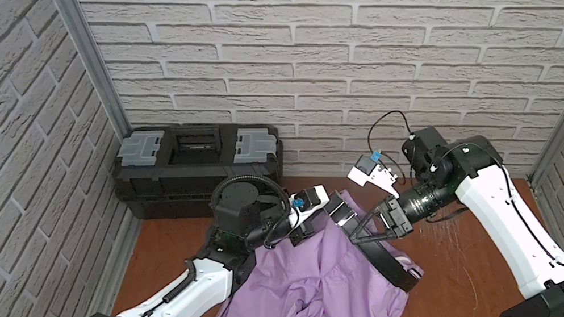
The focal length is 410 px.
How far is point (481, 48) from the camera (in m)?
0.972
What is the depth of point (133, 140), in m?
1.063
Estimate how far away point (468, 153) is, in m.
0.587
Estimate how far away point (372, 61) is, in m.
0.998
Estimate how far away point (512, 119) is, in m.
1.123
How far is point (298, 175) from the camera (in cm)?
122.7
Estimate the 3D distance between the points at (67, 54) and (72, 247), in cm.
42.5
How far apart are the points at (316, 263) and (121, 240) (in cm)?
61.7
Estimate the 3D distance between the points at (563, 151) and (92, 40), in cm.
123.8
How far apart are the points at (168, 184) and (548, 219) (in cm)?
105.5
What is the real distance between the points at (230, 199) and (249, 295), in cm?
35.5
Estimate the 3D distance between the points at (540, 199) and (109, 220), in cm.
124.0
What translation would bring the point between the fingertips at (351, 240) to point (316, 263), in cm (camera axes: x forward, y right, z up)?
13.6, -6.3, -5.7
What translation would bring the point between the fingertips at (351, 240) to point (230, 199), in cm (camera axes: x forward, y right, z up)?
-6.9, -19.3, 6.7
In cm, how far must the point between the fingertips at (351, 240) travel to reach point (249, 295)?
33.8
